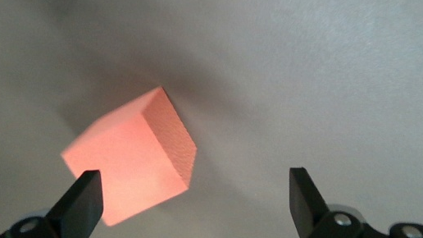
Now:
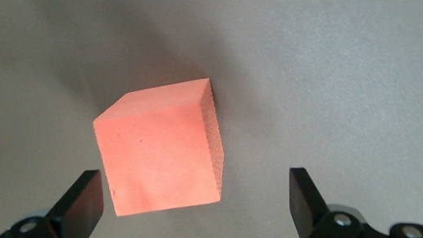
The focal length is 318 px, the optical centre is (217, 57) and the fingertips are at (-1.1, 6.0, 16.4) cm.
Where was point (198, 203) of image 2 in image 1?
[168, 196]
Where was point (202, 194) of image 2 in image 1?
[170, 188]
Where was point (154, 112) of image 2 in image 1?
[114, 131]
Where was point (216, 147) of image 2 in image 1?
[180, 144]
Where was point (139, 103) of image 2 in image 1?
[103, 126]
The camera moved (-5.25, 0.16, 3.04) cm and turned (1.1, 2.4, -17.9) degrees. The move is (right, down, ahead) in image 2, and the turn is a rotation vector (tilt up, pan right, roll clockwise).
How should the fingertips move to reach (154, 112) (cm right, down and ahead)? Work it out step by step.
Match in image 1: (114, 131)
Lens distortion: small
Corrected for the turn = (114, 131) rotated by (-1.1, -2.4, 17.9) degrees = (80, 100)
Parallax in x = 80 - 154 = -74 px
Pixels from centre = 80 - 217 = -137 px
Depth = (focal length * move right - pixels from centre * move ahead) / parallax = (318 * (-5.25) - (-137) * 3.04) / (-74) = (-1669.5 - (-416.48)) / (-74) = -1253.02 / (-74) = 16.9 cm
Right of the camera = (x - centre x) * depth / focal length = (154 - 217) * 16.9 / 318 = -3.3 cm
Down from the camera = (y - centre y) * depth / focal length = (112 - 57) * 16.9 / 318 = 2.9 cm
Offset = (right, down, depth) - fingertips = (-3.3, 2.9, 16.9) - (-1.1, 6.0, 16.4) = (-2.2, -3.1, 0.5) cm
Between the fingers? no
